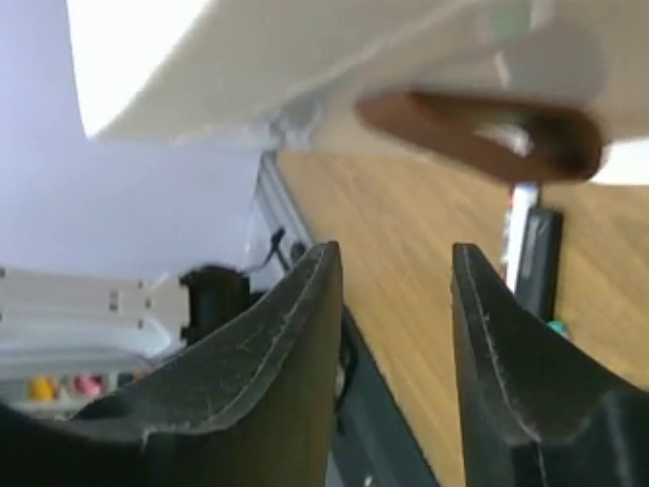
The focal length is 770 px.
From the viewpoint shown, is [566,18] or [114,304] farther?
[114,304]

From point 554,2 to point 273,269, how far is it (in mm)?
820

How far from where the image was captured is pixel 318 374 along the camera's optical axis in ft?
0.381

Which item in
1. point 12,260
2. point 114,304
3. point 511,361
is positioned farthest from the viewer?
point 12,260

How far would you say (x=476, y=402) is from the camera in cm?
8.0

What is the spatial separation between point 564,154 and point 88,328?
586 mm

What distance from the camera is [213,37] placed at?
8.2 cm

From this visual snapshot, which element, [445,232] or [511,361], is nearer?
[511,361]

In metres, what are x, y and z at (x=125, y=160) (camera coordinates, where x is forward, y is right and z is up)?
(0.951, -0.236, 0.102)

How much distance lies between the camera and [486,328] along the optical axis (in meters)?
0.099

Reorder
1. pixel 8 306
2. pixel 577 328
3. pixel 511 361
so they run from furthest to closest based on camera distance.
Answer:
1. pixel 8 306
2. pixel 577 328
3. pixel 511 361

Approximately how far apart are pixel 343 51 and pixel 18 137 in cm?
88.8

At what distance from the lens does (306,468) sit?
0.353ft

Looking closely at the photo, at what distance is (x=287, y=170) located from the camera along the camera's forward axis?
2.985ft

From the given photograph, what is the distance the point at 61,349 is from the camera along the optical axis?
1030mm

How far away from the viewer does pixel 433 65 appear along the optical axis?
0.091 metres

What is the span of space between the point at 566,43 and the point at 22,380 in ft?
3.425

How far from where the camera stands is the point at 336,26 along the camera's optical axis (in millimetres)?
76

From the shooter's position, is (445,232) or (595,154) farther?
(445,232)

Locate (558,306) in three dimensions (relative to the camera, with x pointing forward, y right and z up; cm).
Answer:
(41.4, 12.9, -3.5)

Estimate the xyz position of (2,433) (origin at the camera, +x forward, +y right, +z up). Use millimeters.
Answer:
(40, -15, -9)

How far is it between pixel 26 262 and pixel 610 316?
78.9cm

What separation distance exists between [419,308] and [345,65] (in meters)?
0.493
